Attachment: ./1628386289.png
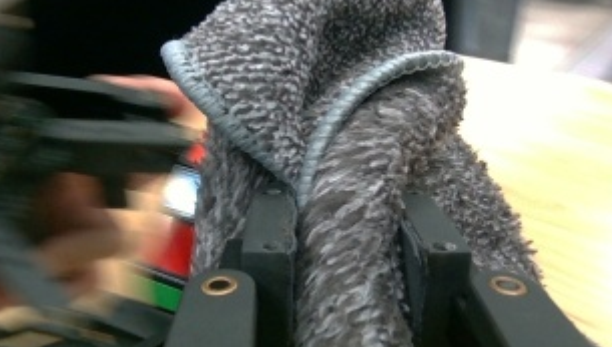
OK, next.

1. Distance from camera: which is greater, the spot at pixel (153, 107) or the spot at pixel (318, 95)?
That would be the spot at pixel (153, 107).
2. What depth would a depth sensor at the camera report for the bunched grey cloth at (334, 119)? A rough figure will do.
It's about 10 centimetres away.
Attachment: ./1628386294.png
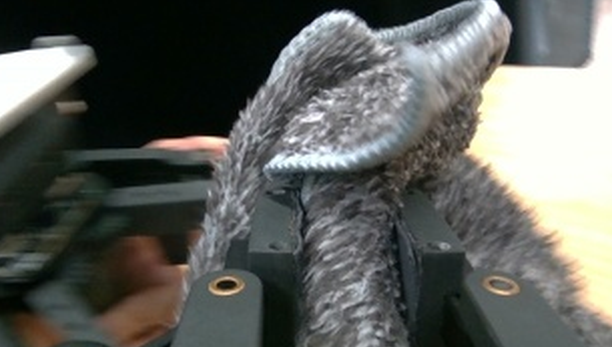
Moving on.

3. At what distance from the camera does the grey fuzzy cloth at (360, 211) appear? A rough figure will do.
Looks like 9 centimetres.
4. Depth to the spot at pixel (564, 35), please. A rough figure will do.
Looks like 163 centimetres.
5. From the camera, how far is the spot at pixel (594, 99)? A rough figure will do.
About 45 centimetres.
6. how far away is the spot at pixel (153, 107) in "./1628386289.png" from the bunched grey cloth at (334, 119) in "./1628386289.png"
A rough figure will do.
About 10 centimetres, straight-line.
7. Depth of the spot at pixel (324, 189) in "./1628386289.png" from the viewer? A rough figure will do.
It's roughly 9 centimetres from the lens.
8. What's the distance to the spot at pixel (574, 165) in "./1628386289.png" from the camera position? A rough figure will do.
Estimated at 36 centimetres.
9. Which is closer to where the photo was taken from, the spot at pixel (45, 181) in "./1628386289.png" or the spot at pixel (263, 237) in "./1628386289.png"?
That's the spot at pixel (263, 237) in "./1628386289.png".
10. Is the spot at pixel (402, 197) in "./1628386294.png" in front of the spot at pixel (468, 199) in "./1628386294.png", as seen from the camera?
yes
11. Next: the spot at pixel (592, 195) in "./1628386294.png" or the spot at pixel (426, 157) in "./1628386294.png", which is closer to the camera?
The spot at pixel (426, 157) in "./1628386294.png".
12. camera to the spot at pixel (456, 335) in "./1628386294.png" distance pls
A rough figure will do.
About 7 centimetres.
